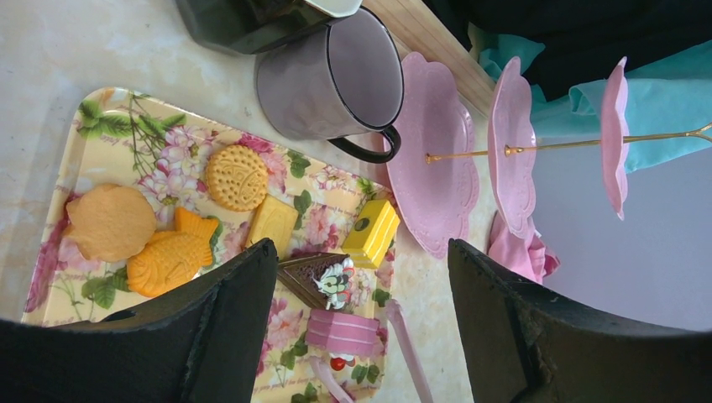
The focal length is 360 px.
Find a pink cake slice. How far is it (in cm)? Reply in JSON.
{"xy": [339, 332], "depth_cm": 30.3}
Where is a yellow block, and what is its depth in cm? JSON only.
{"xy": [372, 234], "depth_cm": 34.6}
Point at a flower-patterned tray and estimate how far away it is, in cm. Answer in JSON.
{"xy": [142, 144], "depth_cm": 22.1}
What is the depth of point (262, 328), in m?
0.128
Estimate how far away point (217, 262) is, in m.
0.253
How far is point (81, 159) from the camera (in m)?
0.197
